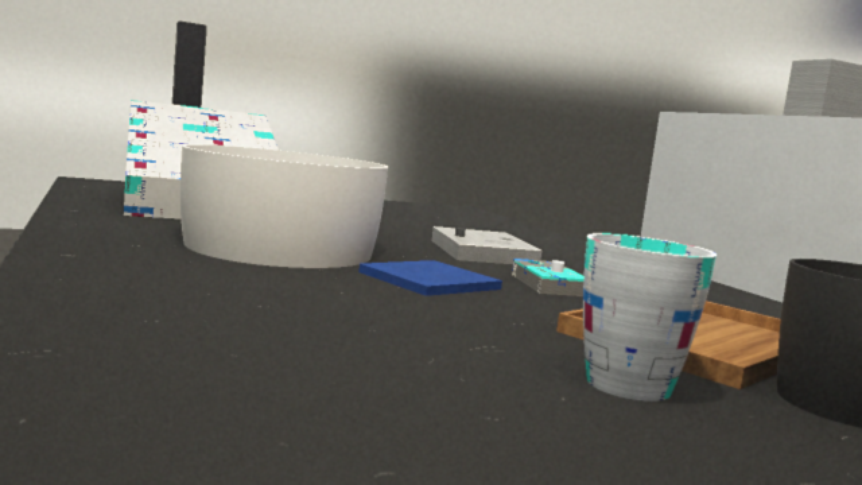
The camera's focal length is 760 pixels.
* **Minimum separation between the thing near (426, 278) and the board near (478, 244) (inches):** 2.3
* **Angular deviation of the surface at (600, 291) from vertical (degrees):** 6
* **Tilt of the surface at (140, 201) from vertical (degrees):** 19
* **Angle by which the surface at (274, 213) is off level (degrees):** 86
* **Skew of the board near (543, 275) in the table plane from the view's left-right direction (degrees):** 78
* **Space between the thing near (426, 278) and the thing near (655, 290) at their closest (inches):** 6.0
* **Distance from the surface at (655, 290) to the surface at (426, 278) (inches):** 9.0
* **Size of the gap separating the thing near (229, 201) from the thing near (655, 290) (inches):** 9.2
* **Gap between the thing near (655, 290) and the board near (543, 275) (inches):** 6.9
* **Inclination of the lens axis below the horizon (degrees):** 8
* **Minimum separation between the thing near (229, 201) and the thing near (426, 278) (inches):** 0.7
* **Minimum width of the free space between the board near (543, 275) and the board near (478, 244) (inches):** 2.0
